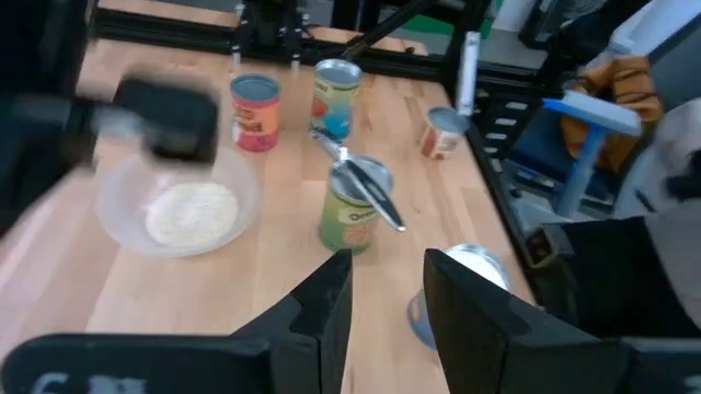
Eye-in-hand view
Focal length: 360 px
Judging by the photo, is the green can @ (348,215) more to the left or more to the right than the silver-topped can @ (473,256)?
Left.
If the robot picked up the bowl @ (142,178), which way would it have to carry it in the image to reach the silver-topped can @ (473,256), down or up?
Down.
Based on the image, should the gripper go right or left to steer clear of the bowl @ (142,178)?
Right.
